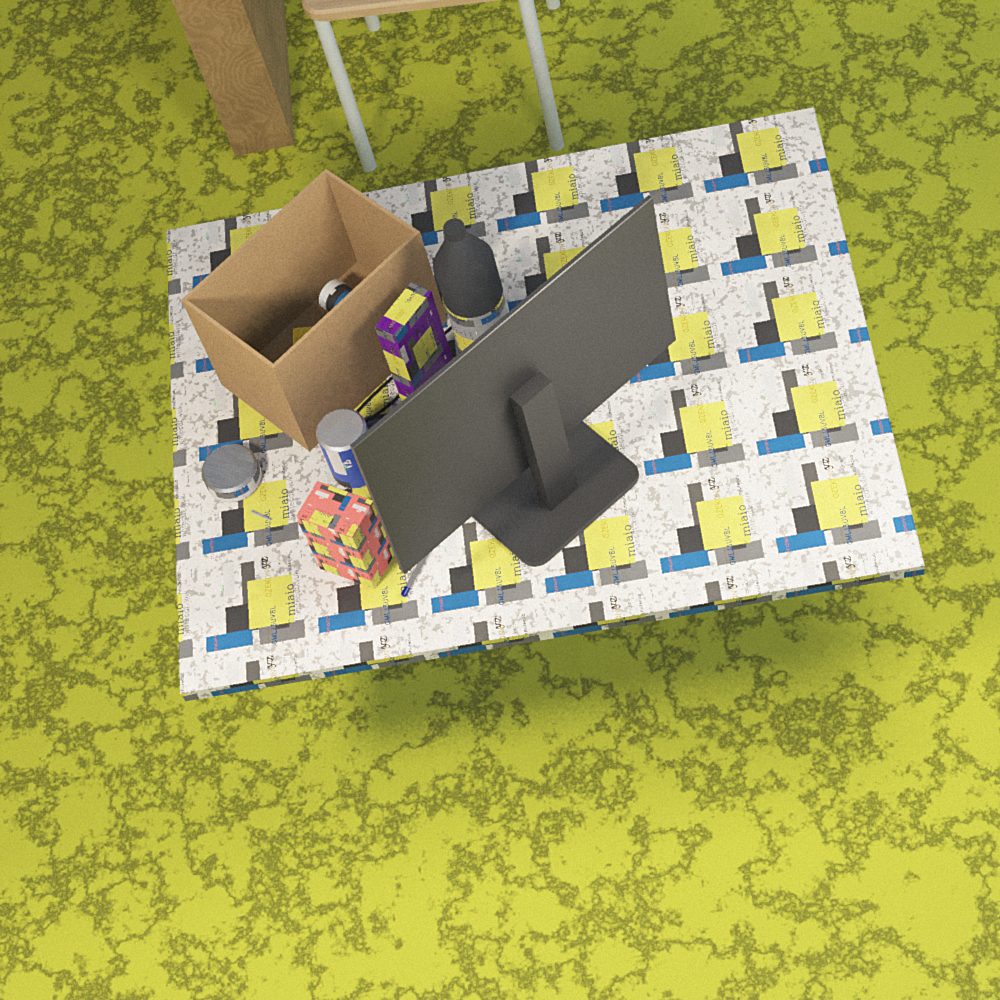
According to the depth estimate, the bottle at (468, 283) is 10 ft from the camera.
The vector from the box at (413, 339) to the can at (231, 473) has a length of 1 ft.
